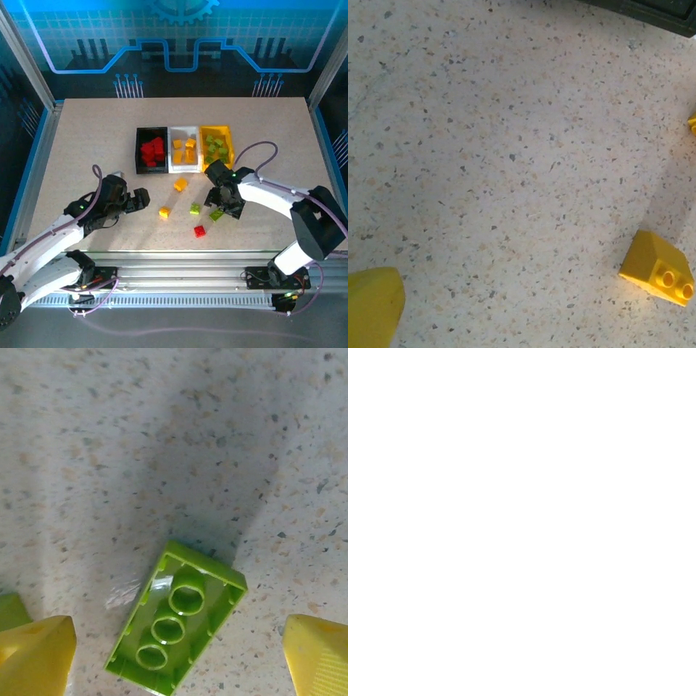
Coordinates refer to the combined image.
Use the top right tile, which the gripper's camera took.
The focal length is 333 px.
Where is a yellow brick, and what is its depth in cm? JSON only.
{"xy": [658, 269], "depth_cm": 18.6}
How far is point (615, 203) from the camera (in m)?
0.212
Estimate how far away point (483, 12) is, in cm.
18.8
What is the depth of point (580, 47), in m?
0.212
